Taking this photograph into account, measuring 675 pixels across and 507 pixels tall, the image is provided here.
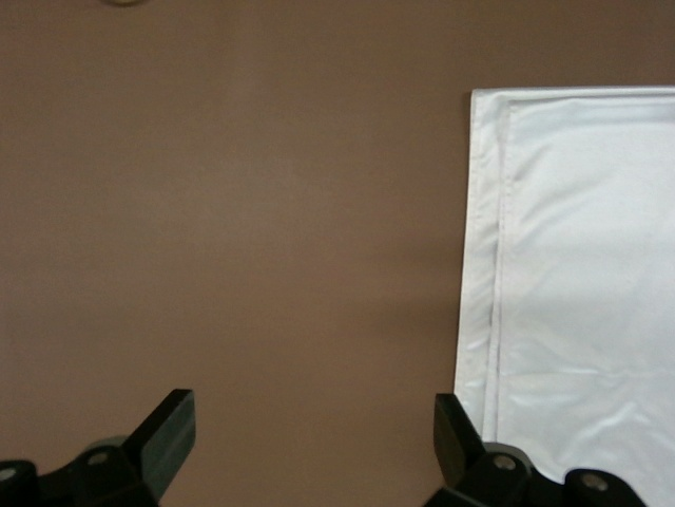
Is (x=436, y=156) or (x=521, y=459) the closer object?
(x=521, y=459)

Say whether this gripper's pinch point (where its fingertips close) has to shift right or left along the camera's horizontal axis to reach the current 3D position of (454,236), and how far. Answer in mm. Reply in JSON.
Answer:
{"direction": "right", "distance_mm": 158}

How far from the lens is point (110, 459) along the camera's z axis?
0.10 meters

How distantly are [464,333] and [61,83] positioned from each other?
640 mm

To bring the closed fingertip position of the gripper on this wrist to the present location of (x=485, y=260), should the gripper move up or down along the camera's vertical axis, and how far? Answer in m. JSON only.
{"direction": "up", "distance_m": 0.059}

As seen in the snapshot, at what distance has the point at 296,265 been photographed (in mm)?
552

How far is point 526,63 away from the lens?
1.674ft

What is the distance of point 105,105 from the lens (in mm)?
550

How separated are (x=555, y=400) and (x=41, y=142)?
0.78 m

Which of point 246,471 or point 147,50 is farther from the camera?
point 246,471

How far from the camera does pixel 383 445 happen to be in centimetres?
56.5

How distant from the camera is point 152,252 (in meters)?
0.56

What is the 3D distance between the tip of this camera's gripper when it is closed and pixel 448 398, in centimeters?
5.4

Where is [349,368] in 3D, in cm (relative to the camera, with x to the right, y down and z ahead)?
(1.2, 15.0, 55.9)

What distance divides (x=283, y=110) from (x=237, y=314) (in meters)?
0.28

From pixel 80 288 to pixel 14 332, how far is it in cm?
12.3

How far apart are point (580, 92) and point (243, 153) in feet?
1.43

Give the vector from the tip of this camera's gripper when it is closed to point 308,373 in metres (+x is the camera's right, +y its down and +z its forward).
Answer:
(-0.034, 0.097, 0.399)

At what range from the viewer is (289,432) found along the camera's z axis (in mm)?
573

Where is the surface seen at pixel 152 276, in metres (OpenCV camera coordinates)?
(-0.262, 0.025, 0.566)

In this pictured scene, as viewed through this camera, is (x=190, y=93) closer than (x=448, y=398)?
No

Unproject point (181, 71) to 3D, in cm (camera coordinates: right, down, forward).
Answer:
(-21.1, -24.8, 54.0)

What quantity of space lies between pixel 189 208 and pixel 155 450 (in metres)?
0.48

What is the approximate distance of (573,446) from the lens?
0.54 metres

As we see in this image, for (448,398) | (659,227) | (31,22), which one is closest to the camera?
(448,398)

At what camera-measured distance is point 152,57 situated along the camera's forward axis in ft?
1.77

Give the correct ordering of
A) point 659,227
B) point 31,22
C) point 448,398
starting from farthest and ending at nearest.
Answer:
1. point 31,22
2. point 659,227
3. point 448,398
